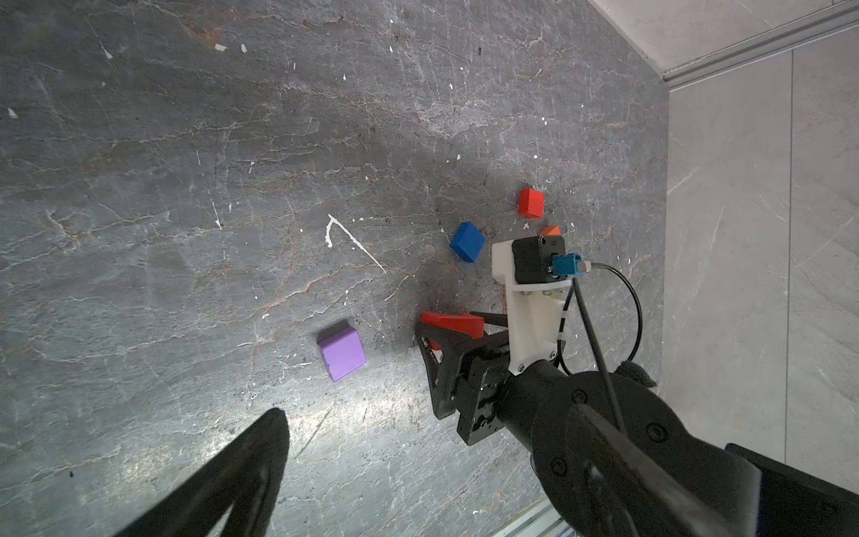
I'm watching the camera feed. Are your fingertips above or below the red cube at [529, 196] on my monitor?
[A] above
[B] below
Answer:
[B] below
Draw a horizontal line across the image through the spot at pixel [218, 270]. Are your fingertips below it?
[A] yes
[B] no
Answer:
[A] yes
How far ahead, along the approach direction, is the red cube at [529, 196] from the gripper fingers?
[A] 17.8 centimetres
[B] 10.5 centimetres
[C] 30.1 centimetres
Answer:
[C] 30.1 centimetres
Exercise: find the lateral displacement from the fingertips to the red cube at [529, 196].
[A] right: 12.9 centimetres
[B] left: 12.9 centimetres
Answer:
[A] right: 12.9 centimetres
